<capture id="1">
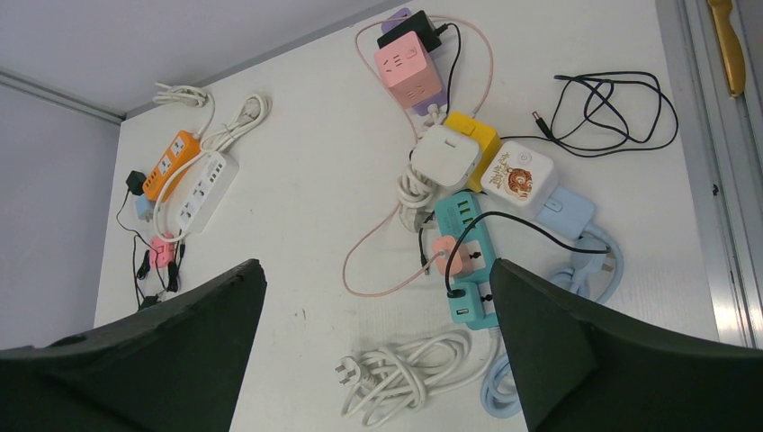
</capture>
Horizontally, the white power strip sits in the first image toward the left.
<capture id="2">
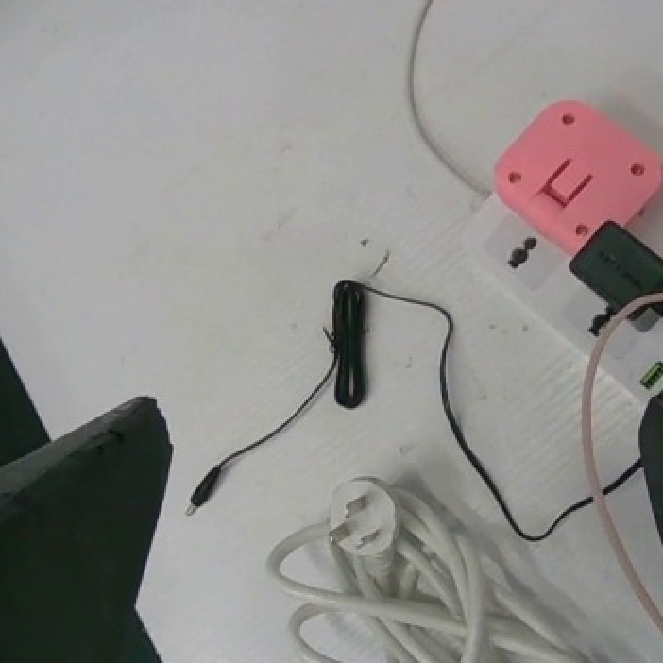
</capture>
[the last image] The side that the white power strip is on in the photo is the right.
